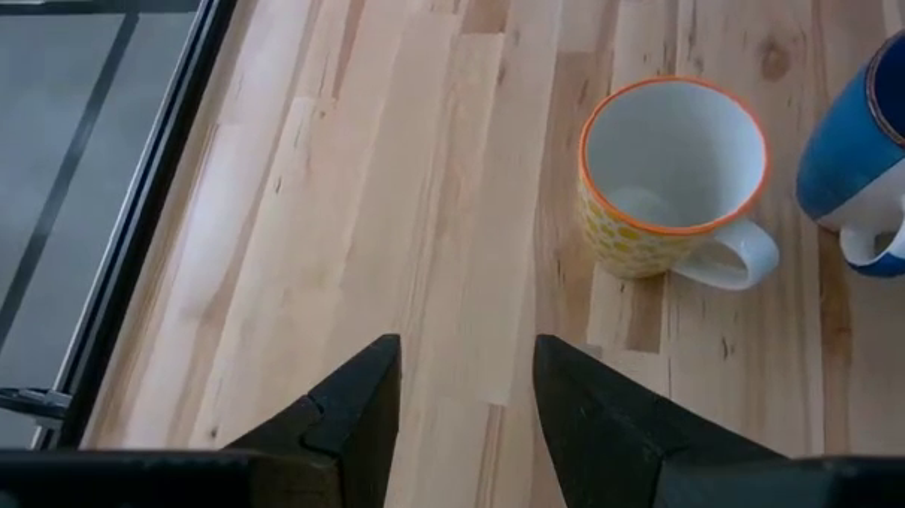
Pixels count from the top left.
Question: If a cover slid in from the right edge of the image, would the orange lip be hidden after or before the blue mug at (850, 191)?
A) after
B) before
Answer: A

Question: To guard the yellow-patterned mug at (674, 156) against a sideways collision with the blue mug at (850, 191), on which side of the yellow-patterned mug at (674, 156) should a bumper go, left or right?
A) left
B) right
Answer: B

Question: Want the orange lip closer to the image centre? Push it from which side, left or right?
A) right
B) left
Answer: A

